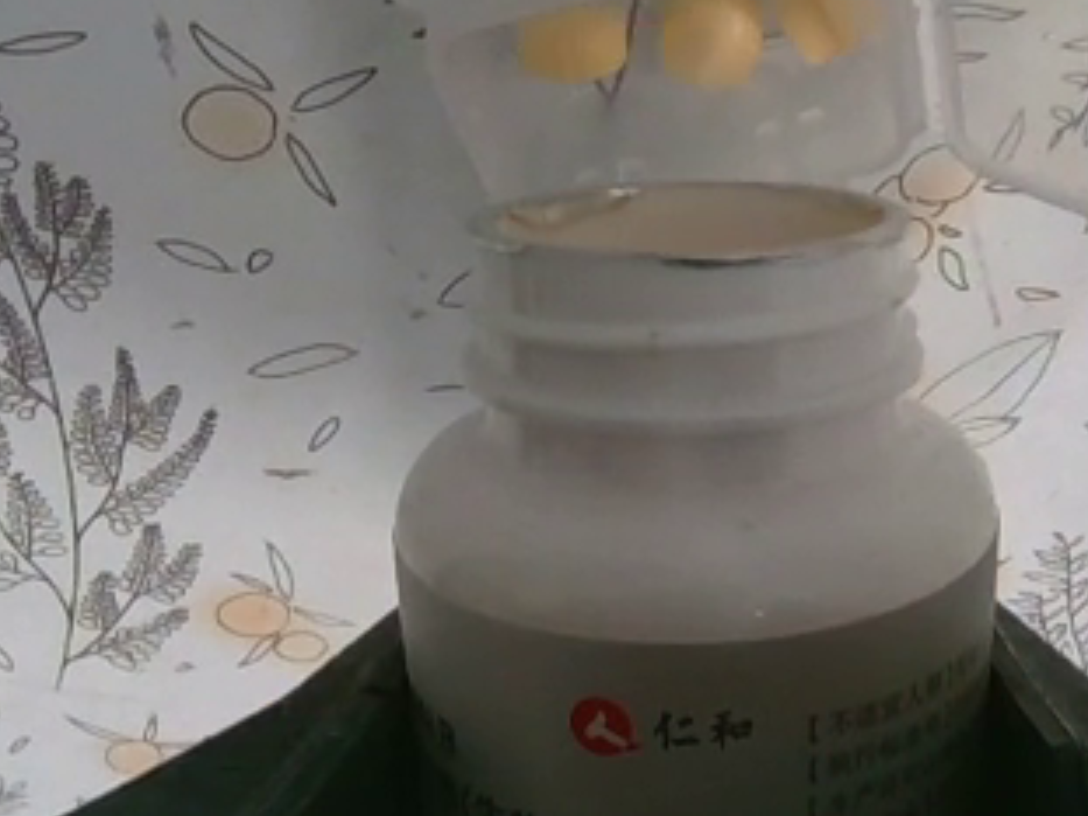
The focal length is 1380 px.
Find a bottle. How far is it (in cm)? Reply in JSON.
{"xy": [694, 562], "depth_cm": 9.5}
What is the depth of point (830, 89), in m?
0.14
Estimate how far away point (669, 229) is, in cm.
10.2
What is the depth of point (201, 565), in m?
0.19
